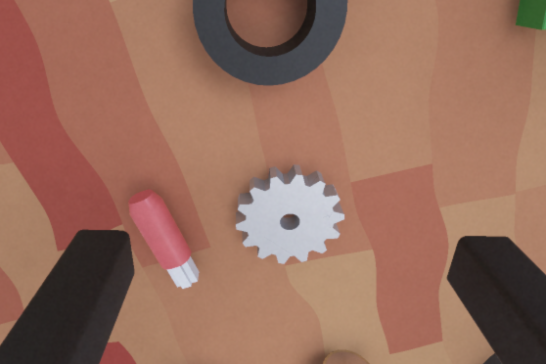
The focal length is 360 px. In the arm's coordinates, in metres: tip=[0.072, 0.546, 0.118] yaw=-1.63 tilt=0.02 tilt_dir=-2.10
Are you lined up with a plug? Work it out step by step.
Plug: at (164, 237)
Spot straight below the gripper: (266, 109)
Error right in the image: about -0.048 m
Error up in the image: about -0.060 m
Image right, in the arm's axes = (cos(yaw), sin(yaw)) = (cos(-1.63), sin(-1.63)) = (-0.059, -0.998)
Image up, in the arm's axes = (-sin(yaw), cos(yaw)) = (0.998, -0.059)
Move = error right * image right + error up * image up = -0.048 * (-0.059, -0.998) + (-0.060) * (0.998, -0.059) = (-0.057, 0.051) m
Target = tip + move = (0.072, 0.546) + (-0.057, 0.051) = (0.015, 0.597) m
Length of the move = sqrt((-0.057)^2 + 0.051^2) = 0.076 m
Lined up (within 0.02 m)? 0.076 >= 0.02, so no
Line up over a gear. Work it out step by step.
Gear: at (286, 201)
Spot straight below the gripper: (266, 109)
Error right in the image: about 0.010 m
Error up in the image: about -0.041 m
Image right, in the arm's axes = (cos(yaw), sin(yaw)) = (cos(-1.63), sin(-1.63)) = (-0.059, -0.998)
Image up, in the arm's axes = (-sin(yaw), cos(yaw)) = (0.998, -0.059)
Move = error right * image right + error up * image up = 0.010 * (-0.059, -0.998) + (-0.041) * (0.998, -0.059) = (-0.042, -0.008) m
Target = tip + move = (0.072, 0.546) + (-0.042, -0.008) = (0.030, 0.538) m
Length of the move = sqrt((-0.042)^2 + (-0.008)^2) = 0.043 m
Lined up to begin with (within 0.02 m)? 0.043 >= 0.02, so no
